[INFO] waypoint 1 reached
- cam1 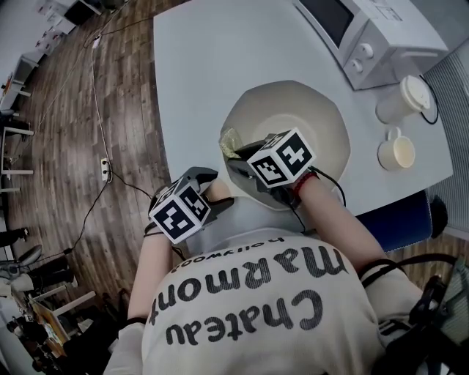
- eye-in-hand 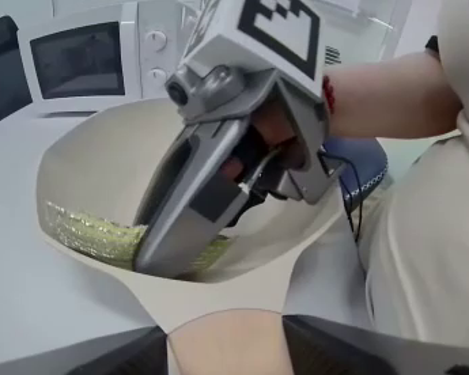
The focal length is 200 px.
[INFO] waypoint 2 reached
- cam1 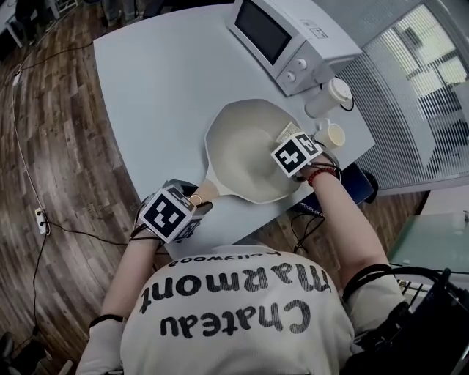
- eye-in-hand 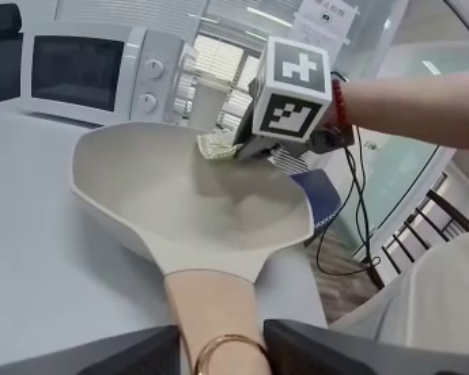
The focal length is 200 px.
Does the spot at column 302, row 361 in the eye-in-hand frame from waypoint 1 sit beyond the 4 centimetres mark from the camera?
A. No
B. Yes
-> B. Yes
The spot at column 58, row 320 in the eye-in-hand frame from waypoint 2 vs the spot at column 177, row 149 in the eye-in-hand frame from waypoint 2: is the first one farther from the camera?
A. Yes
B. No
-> B. No
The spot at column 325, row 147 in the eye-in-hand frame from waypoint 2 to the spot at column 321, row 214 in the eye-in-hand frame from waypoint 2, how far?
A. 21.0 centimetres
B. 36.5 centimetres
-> A. 21.0 centimetres
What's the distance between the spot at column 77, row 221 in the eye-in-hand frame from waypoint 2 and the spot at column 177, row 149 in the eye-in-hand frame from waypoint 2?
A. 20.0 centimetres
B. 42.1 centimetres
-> A. 20.0 centimetres
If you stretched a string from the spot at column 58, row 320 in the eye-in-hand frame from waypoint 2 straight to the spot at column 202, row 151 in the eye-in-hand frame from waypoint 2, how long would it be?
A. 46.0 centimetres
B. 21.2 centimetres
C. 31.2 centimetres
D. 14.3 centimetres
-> C. 31.2 centimetres
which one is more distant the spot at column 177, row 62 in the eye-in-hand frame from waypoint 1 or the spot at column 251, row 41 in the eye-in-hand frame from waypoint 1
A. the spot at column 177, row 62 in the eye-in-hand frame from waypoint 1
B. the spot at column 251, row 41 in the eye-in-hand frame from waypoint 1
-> A. the spot at column 177, row 62 in the eye-in-hand frame from waypoint 1
